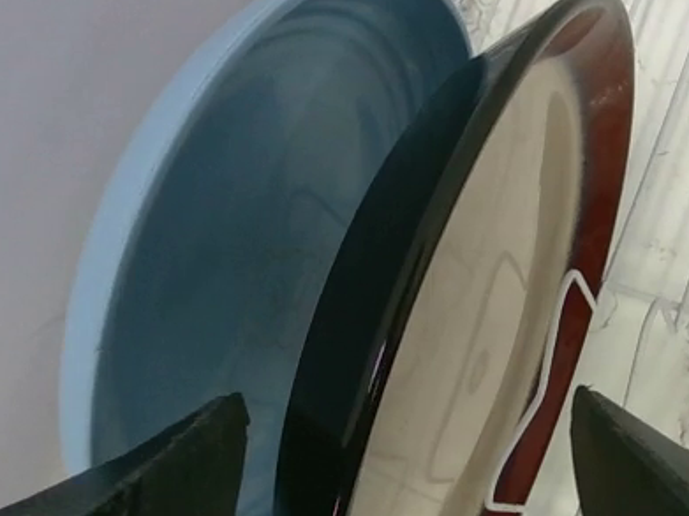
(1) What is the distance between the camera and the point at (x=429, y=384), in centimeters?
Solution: 19.4 cm
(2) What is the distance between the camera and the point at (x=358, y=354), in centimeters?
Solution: 10.8 cm
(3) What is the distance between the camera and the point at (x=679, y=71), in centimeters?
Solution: 31.1 cm
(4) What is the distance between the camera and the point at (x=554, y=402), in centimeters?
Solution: 27.0 cm
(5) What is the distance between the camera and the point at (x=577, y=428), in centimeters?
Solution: 13.6 cm
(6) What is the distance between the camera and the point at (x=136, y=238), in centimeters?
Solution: 12.4 cm
